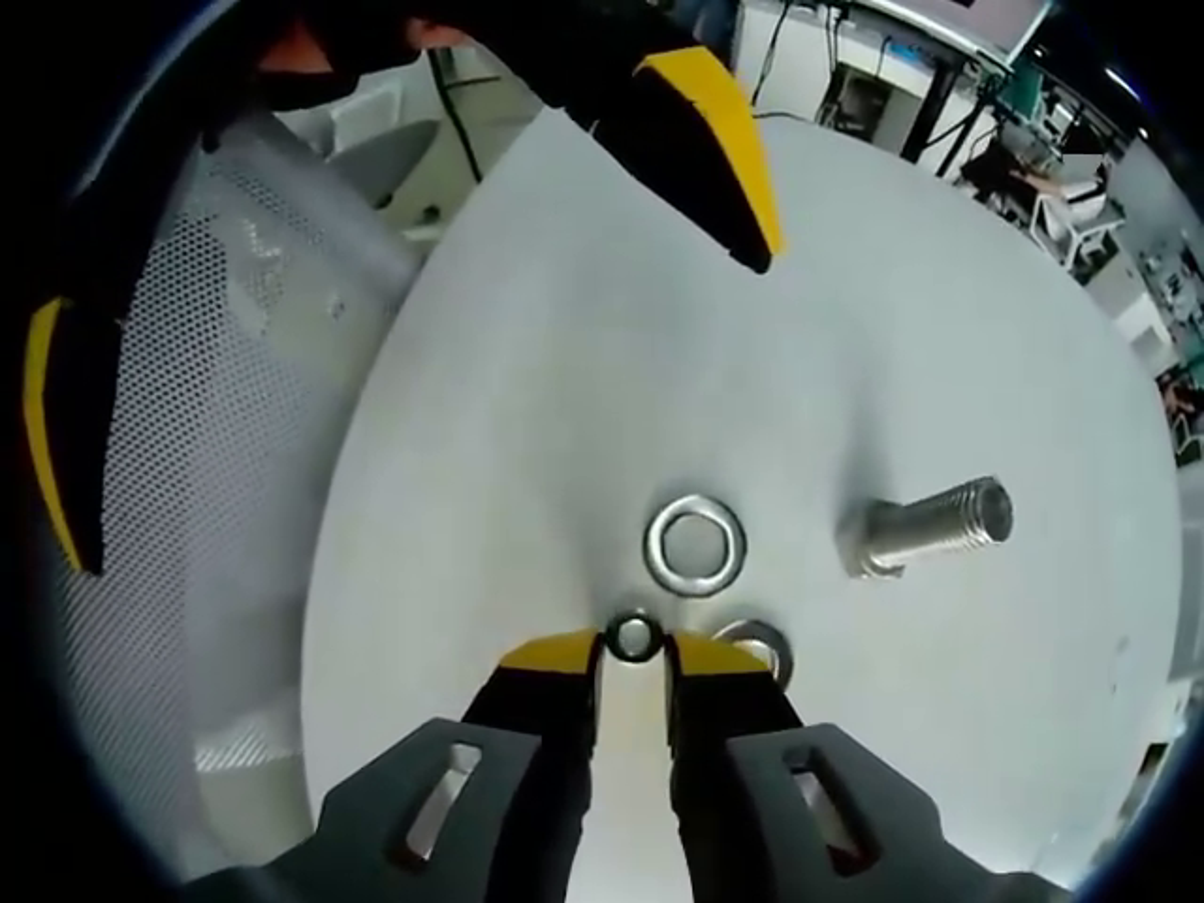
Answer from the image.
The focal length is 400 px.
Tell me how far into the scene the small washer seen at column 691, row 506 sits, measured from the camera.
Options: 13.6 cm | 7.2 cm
13.6 cm

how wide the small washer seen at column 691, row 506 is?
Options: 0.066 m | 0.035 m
0.035 m

